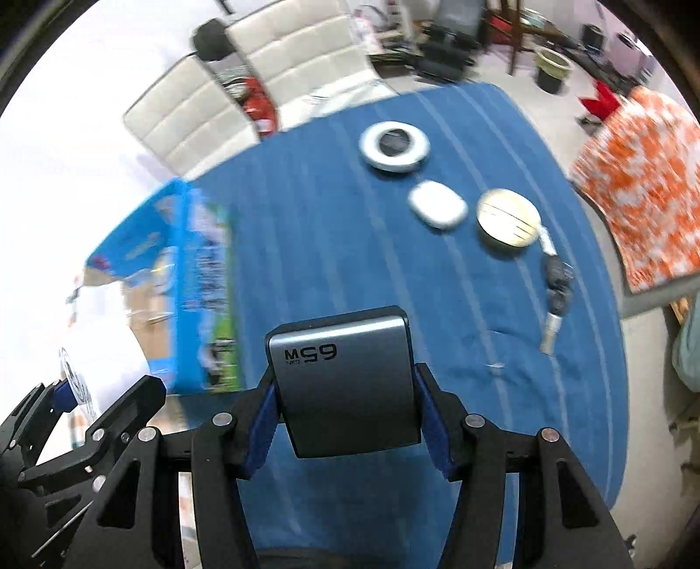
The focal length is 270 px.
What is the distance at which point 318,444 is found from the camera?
101 mm

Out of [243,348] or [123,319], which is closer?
[243,348]

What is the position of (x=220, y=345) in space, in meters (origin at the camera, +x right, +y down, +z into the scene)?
(-0.138, 0.052, 0.265)

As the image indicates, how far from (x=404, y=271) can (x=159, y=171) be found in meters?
1.301

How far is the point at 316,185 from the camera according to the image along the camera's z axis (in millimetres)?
324

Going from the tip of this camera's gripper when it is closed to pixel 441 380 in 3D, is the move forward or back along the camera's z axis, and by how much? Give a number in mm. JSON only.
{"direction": "forward", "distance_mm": 114}

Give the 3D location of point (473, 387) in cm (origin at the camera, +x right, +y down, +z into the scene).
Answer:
(12.4, 8.8, 23.3)

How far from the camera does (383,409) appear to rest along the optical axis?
99mm

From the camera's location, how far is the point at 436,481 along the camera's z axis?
22.0cm

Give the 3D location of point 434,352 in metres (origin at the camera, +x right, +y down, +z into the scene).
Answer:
(0.085, 0.053, 0.250)

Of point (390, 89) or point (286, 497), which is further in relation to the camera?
point (390, 89)

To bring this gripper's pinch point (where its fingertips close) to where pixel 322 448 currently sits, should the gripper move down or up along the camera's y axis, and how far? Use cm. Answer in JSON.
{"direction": "down", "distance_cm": 2.8}

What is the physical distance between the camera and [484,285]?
0.814ft

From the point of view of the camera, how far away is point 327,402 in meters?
0.100

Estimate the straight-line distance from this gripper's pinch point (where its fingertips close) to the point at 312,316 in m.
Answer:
0.168

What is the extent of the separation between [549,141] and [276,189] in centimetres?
145.2

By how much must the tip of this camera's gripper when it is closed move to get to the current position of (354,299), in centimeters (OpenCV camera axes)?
(0.6, -3.6, 15.3)

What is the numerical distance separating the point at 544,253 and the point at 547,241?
1.5 centimetres

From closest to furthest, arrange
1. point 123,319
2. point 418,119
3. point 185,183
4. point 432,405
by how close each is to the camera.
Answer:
point 432,405 < point 185,183 < point 418,119 < point 123,319

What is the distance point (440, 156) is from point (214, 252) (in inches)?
11.83

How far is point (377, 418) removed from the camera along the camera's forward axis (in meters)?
0.099

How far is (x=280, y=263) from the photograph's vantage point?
0.315 m

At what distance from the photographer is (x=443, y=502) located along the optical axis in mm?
212

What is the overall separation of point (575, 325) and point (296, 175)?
0.394m

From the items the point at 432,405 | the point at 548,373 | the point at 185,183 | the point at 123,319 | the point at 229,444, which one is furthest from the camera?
the point at 123,319

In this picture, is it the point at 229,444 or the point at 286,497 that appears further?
the point at 286,497

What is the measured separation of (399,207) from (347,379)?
0.784 feet
